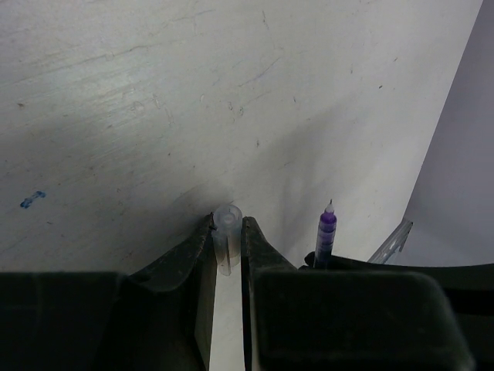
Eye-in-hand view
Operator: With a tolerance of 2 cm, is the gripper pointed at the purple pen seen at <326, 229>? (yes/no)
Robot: no
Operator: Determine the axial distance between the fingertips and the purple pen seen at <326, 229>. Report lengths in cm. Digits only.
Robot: 0.8
